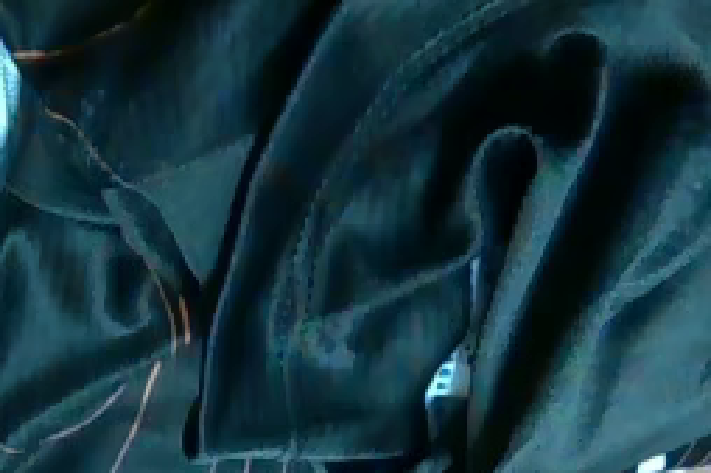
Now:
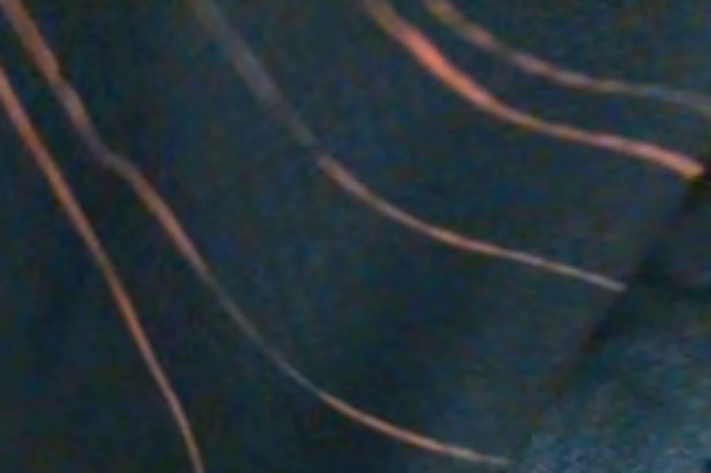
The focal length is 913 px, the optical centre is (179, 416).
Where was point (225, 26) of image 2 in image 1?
out of view
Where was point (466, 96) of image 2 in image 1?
out of view
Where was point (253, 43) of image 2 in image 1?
out of view
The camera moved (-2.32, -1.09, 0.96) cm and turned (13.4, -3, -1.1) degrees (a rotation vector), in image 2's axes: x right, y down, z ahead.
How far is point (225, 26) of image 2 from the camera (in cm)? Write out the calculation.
Match in image 1: out of view, so can't triangulate
Depth ≈ 10.9 cm
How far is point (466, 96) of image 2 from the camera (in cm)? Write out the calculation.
Match in image 1: out of view, so can't triangulate
Depth ≈ 11.8 cm
